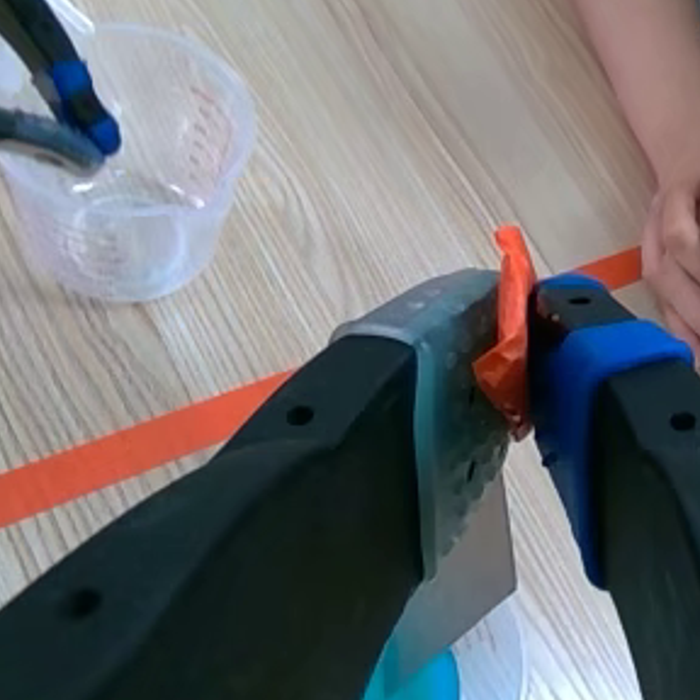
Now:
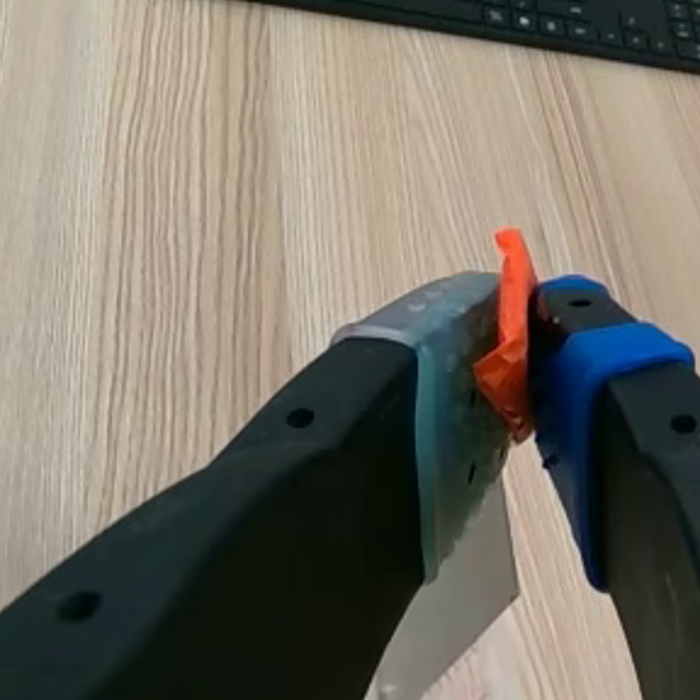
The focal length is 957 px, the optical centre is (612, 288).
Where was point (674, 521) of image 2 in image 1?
on the gripper
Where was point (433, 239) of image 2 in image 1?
out of view
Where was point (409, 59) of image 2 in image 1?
out of view
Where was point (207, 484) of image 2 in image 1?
on the gripper
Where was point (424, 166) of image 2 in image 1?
out of view
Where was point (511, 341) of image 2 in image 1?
moved
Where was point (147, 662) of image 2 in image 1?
on the gripper
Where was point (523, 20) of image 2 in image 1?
out of view
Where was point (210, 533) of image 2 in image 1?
on the gripper
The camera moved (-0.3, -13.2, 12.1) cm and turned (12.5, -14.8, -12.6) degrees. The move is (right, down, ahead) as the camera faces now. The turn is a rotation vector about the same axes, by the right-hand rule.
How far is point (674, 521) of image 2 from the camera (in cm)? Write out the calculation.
In image 1: it moves with the camera, so can't triangulate
Depth by eye ≈ 7.7 cm
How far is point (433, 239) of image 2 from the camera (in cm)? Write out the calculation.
In image 1: out of view, so can't triangulate
Depth by eye ≈ 49.8 cm
